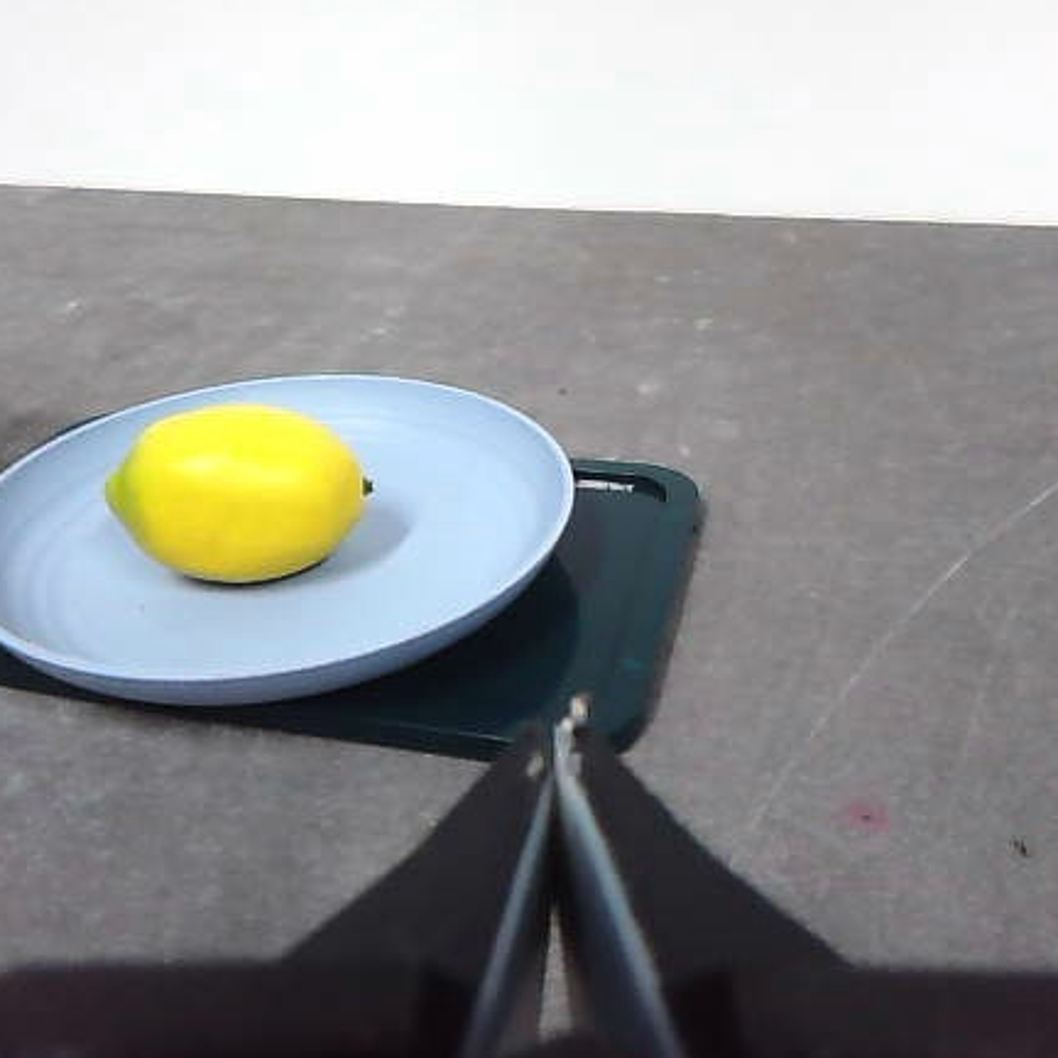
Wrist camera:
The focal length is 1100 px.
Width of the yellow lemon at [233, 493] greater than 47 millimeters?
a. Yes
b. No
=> a. Yes
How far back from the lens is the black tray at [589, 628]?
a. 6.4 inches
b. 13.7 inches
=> b. 13.7 inches
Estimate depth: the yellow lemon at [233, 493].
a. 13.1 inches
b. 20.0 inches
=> a. 13.1 inches
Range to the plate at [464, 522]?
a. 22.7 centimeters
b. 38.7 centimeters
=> b. 38.7 centimeters
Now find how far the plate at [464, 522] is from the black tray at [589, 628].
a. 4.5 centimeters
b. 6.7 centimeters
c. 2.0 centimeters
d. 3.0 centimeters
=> b. 6.7 centimeters
